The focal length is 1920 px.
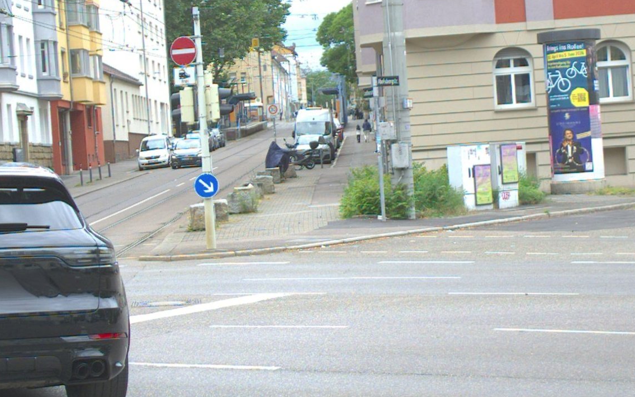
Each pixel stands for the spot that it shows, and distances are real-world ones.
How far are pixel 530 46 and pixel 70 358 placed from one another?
44.2 metres

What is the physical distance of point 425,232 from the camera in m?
34.5

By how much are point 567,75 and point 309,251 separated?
20977mm

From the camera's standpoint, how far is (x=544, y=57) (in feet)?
178

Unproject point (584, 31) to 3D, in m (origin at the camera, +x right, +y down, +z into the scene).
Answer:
(6.85, -4.26, 49.73)

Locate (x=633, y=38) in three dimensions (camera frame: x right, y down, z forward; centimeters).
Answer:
(885, -446, 5430)

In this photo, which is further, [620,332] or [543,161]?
[543,161]

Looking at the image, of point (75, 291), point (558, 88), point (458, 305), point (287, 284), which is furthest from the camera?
point (558, 88)

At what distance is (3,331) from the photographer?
35.9 ft

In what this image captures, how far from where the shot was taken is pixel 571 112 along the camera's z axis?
50.0 metres

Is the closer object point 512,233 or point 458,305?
point 458,305

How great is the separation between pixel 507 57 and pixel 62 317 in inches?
1726

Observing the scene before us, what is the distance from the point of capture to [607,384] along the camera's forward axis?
13.5 m

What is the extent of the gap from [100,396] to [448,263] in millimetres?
15270

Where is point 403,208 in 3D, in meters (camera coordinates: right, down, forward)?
(1.80, 0.20, 40.01)

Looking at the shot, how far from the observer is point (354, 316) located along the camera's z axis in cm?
1906

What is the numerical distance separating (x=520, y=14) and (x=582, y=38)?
4534mm

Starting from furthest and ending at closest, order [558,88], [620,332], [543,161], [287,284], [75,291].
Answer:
[558,88]
[543,161]
[287,284]
[620,332]
[75,291]

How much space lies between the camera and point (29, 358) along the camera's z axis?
36.2 feet

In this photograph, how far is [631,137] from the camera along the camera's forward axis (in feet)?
177

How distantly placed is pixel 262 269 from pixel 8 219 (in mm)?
16056

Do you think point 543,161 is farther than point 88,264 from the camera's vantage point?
Yes

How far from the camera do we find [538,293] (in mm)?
21446
